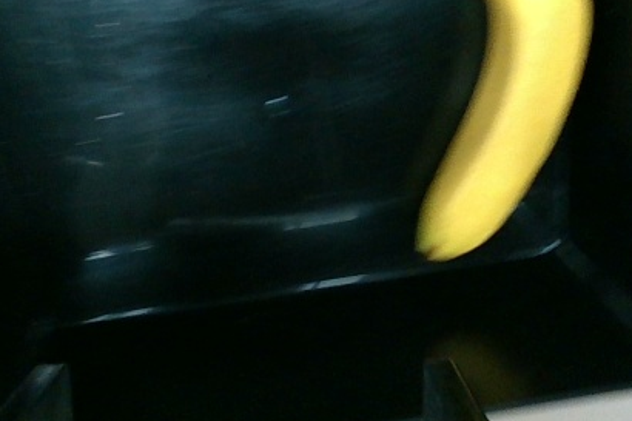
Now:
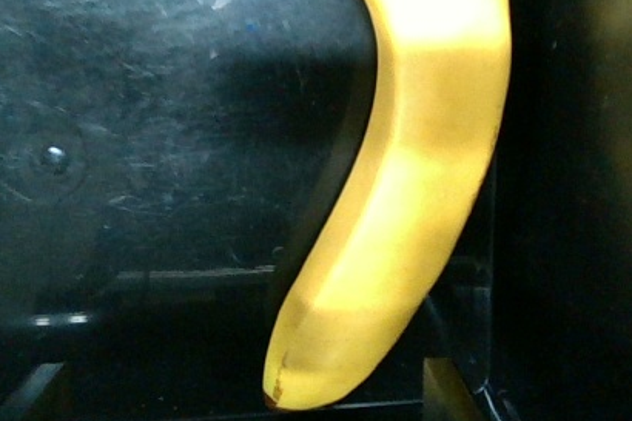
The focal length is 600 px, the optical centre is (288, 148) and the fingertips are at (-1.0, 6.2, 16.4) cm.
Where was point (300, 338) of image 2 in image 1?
[456, 206]
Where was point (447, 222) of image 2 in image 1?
[552, 123]
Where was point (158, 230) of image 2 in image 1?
[350, 146]
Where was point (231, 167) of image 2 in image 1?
[398, 101]
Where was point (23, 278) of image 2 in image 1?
[256, 189]
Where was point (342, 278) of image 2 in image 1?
[485, 163]
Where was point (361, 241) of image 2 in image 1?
[494, 140]
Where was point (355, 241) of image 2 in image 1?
[494, 138]
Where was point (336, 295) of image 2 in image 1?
[480, 175]
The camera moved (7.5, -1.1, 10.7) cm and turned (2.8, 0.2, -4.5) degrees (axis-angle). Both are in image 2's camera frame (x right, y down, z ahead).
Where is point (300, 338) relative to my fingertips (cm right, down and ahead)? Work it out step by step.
In image 1: (456, 206)
Lens distortion: small
With the camera's turn undone = (456, 206) rotated by (-2.8, -0.2, 4.5) degrees = (449, 249)
Disparity in x = 449 − 300 = 149 px
Pixels from centre = 449 − 288 = 161 px
Depth = (focal length × move right − pixels from centre × move ahead) / disparity = (600 × 7.5 − 161 × 10.7) / 149 = (4500 − 1722.7) / 149 = 2777.3 / 149 = 18.6 cm
Right of the camera = (x − centre x) × depth / focal length = (300 − 288) × 18.6 / 600 = 0.4 cm
Down from the camera = (y − centre y) × depth / focal length = (338 − 148) × 18.6 / 600 = 5.9 cm
From the fingertips = (right, down, depth) − fingertips = (0.4, 5.9, 18.6) − (-1.0, 6.2, 16.4) = (1.4, -0.3, 2.2) cm
If I closed now, would that point be between the fingertips? no
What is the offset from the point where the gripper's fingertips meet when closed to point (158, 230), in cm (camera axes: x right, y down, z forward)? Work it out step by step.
In image 1: (350, 146)
Lens distortion: small
With the camera's turn undone = (350, 146) rotated by (-2.8, -0.2, 4.5) degrees = (347, 180)
Disparity in x = 347 − 158 = 189 px
Pixels from centre = 347 − 288 = 59 px
Depth = (focal length × move right − pixels from centre × move ahead) / disparity = (600 × 7.5 − 59 × 10.7) / 189 = (4500 − 631.3) / 189 = 3868.7 / 189 = 20.5 cm
Right of the camera = (x − centre x) × depth / focal length = (158 − 288) × 20.5 / 600 = -4.4 cm
Down from the camera = (y − centre y) × depth / focal length = (230 − 148) × 20.5 / 600 = 2.8 cm
From the fingertips = (right, down, depth) − fingertips = (-4.4, 2.8, 20.5) − (-1.0, 6.2, 16.4) = (-3.4, -3.4, 4.1) cm
If I closed now, would that point be between the fingertips? no
